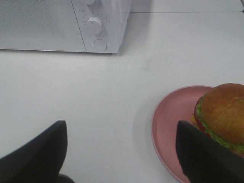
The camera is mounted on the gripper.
(1) How far would the fingers have to move in a straight line to touch the burger at (223,114)? Reply in plain English.
Solution: From the end effector fingertips to the burger at (223,114) it is 22.9 cm.
(2) How far away is the pink plate at (171,114) from the hand's fingertips? Reply in plain English.
Solution: The pink plate at (171,114) lies roughly 29.7 cm from the fingertips.
